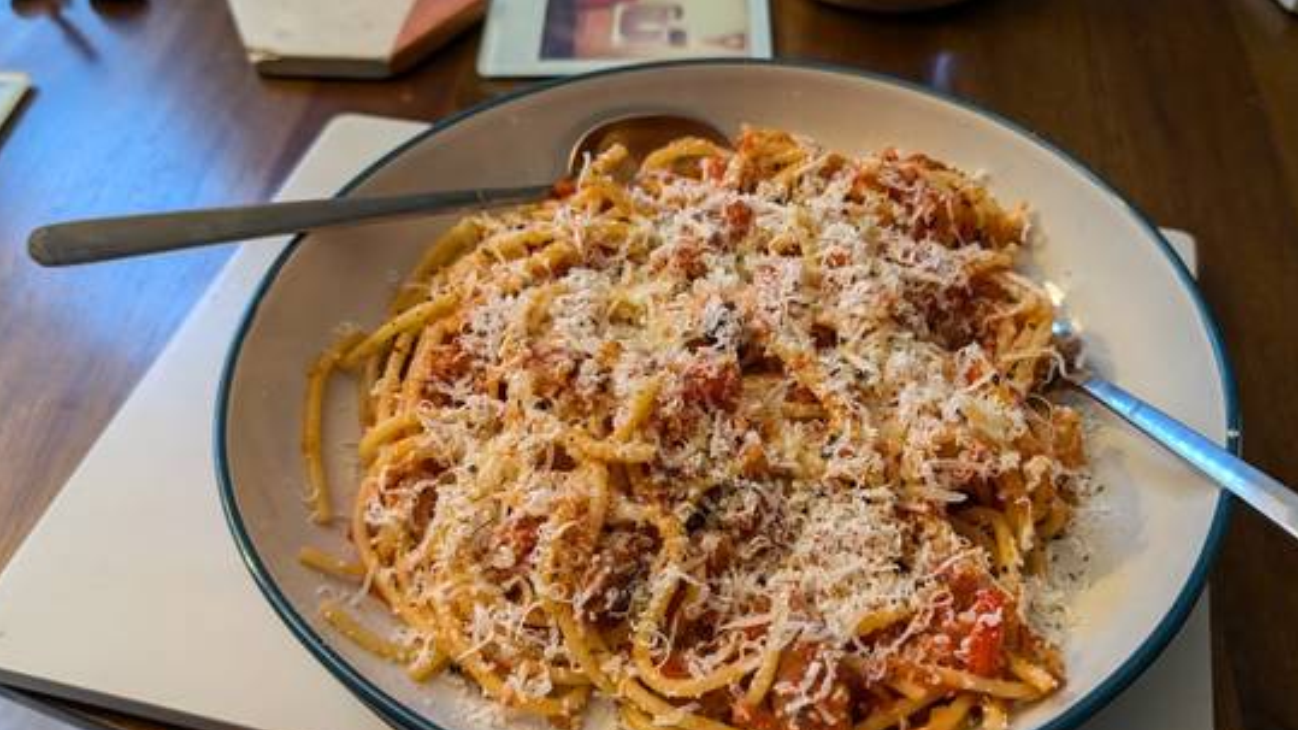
> How far from the white placemat @ (246, 675) is the spaghetti pasta @ (723, 463)? In centimeters, please. Leave out the unit.
12.2
> The pink and white coaster @ (355, 1) vs the spaghetti pasta, which is nearer the lens?
spaghetti pasta
